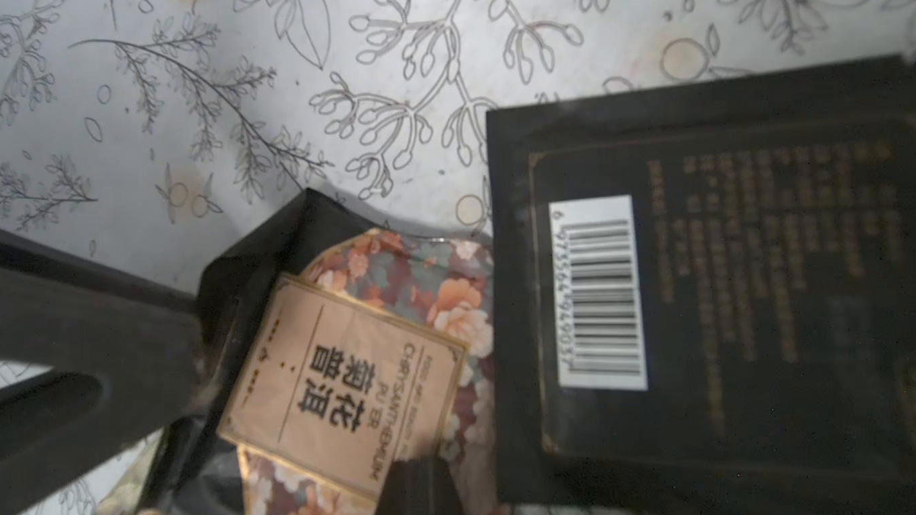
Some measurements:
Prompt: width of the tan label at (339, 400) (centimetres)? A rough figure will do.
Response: 5

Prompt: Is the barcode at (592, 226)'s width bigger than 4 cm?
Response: no

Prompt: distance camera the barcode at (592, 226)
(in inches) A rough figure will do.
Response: 4

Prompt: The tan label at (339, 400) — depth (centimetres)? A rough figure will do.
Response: 10

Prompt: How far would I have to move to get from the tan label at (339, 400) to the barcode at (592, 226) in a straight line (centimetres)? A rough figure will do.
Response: 7

